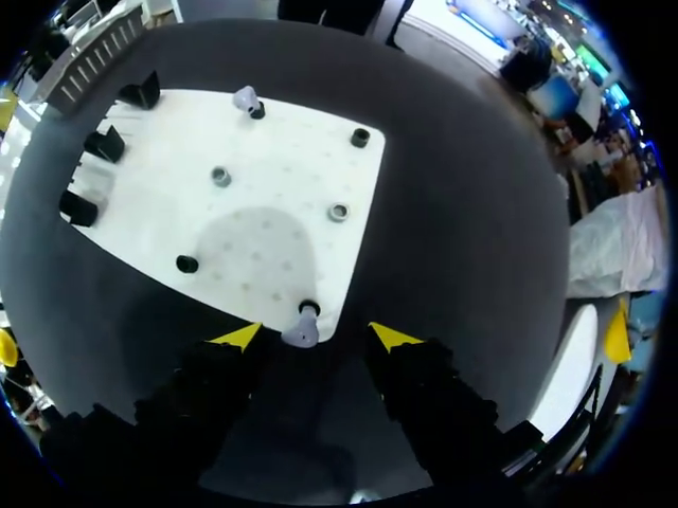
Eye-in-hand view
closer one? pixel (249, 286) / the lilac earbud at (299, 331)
the lilac earbud at (299, 331)
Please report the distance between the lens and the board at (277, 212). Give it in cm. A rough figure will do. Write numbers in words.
fourteen centimetres
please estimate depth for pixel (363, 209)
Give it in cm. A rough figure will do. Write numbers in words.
fifteen centimetres
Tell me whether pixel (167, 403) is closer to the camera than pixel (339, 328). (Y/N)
Y
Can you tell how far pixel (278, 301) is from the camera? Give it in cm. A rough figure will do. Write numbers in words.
thirteen centimetres
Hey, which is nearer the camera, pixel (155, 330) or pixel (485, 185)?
pixel (155, 330)
